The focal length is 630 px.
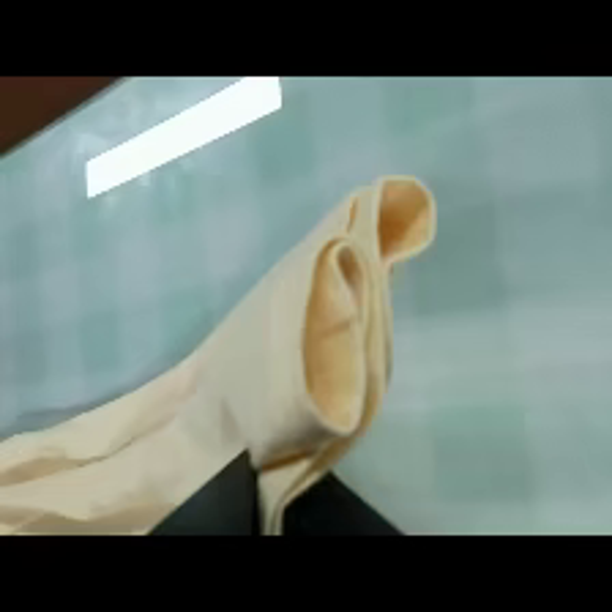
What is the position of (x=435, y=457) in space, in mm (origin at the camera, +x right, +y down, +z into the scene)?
(70, 49, 259)

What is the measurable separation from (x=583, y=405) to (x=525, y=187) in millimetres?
84

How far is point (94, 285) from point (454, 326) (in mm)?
237

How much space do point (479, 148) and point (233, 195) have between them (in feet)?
0.427

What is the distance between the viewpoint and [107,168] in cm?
39.6

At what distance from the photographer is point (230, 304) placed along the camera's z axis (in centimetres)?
32.9

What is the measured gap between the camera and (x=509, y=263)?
0.242 metres

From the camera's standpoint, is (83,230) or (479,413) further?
(83,230)

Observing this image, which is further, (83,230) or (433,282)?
(83,230)

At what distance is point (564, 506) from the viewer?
9.01 inches

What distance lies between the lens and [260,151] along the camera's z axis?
1.039 ft

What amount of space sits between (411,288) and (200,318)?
0.122 metres

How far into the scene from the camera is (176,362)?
13.80 inches

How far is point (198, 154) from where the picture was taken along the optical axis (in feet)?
1.133

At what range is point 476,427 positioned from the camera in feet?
0.816

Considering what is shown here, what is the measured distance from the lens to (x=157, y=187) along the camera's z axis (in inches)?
14.42

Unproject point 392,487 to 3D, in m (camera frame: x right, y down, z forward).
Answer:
(0.055, 0.064, 0.270)

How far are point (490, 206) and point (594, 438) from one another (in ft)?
0.311

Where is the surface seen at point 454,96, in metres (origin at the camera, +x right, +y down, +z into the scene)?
(0.076, -0.098, 0.253)

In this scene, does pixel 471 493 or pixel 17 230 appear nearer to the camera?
pixel 471 493

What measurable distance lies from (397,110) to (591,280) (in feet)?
0.352
